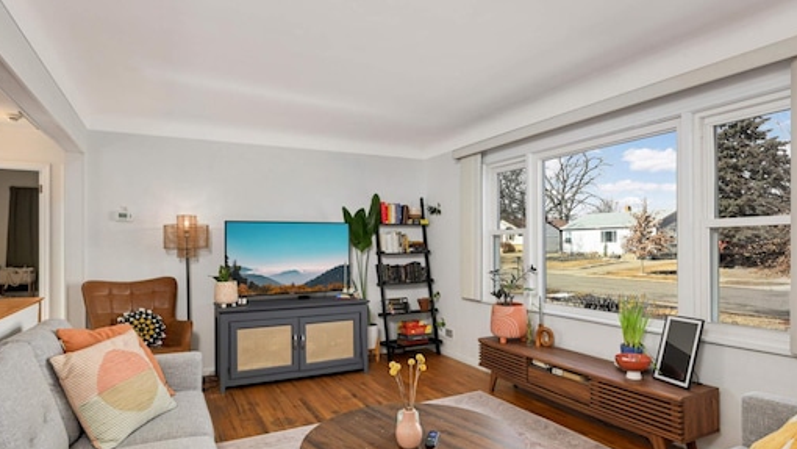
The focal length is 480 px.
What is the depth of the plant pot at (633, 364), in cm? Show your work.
Edges: (614, 361), (651, 361)
Actual span ≈ 23.2 cm
Span in pixels = 651 - 614 = 37 px
Depth = focal length × actual span / span in pixels = 480 × 23.2 / 37 = 301.0 cm
